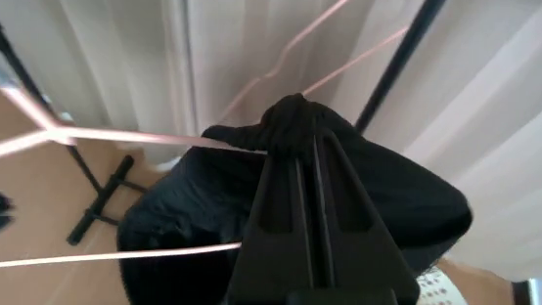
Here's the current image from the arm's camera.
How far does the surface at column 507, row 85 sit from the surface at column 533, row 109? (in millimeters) 85mm.
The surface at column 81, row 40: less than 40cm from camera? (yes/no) No.
